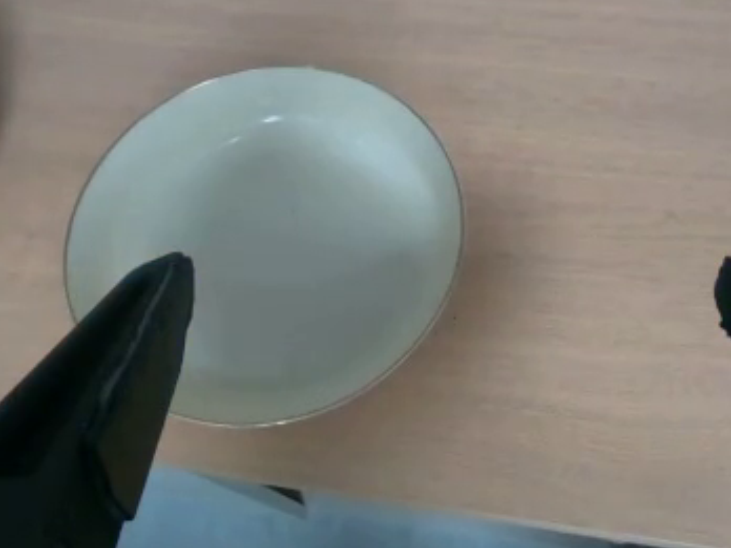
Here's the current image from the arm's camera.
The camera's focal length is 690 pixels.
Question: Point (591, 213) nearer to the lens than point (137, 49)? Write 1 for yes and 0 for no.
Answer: 1

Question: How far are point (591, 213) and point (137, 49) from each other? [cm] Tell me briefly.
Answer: approx 21.5 centimeters

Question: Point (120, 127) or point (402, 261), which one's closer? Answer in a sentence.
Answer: It looks like point (402, 261) is nearer.

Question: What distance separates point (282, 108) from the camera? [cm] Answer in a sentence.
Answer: I'd say 28.2 centimeters.

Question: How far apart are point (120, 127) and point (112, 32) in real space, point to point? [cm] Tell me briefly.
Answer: Roughly 6.0 centimeters in a straight line.

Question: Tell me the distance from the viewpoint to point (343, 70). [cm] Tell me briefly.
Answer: 29.9 centimeters from the camera.

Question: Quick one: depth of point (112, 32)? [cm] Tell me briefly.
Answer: Somewhere near 32.8 centimeters.

